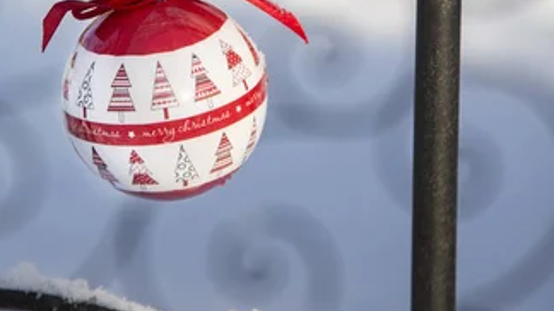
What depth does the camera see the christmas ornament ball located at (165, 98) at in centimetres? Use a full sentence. The z-distance from the camera to the christmas ornament ball located at (165, 98) is 59.4 cm.
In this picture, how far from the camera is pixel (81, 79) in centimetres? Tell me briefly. The image puts pixel (81, 79) at a depth of 60.7 cm.
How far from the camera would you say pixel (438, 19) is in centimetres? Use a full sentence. Relative to the camera, pixel (438, 19) sits at a depth of 59.0 cm.
